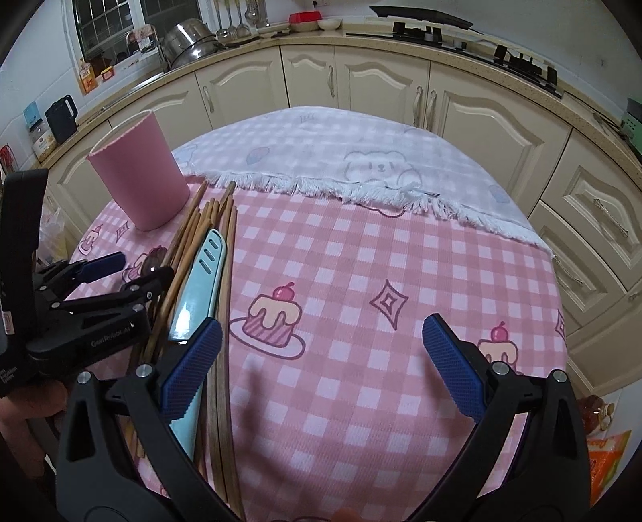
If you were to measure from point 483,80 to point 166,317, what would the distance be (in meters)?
0.706

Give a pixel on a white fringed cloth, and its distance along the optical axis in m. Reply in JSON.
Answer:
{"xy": [362, 161], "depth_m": 0.242}

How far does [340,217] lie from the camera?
20.3 cm

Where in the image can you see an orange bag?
(604, 453)

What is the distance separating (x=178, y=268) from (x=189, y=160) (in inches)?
7.84

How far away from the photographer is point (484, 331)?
131 mm

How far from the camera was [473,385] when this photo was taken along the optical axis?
0.202 ft

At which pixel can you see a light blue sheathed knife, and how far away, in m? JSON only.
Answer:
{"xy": [201, 282], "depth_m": 0.161}

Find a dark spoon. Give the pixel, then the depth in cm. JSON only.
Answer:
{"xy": [155, 256], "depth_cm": 19.4}

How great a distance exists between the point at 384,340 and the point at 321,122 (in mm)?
287

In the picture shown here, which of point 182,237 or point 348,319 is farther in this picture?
point 182,237

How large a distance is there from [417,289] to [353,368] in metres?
0.067

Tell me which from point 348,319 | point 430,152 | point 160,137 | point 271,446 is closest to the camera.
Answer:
point 271,446

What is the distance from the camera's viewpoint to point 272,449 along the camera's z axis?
10.2 cm

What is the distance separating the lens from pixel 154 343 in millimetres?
131

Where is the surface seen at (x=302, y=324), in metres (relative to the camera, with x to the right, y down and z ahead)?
(-0.013, 0.049, 0.150)

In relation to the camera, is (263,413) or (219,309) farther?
(219,309)

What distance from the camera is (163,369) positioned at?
0.066 metres

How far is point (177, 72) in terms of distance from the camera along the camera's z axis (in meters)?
0.700

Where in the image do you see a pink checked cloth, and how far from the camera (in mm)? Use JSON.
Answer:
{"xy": [362, 261], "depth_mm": 175}

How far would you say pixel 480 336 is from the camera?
0.130 meters

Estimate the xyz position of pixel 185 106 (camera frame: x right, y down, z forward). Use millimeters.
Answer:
(-600, -612, 828)

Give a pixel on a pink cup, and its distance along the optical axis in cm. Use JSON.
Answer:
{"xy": [140, 180], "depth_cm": 17.8}
